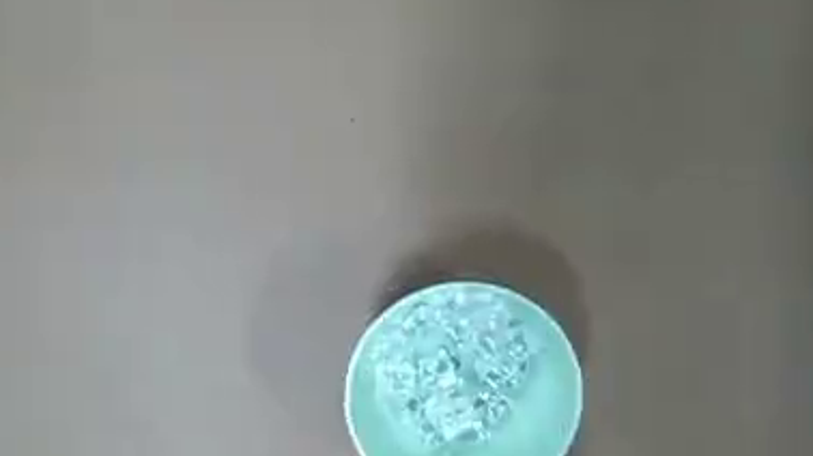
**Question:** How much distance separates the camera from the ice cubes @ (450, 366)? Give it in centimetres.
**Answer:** Around 50.9 centimetres

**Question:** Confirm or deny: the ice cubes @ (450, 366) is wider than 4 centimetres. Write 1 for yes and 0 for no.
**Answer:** 1

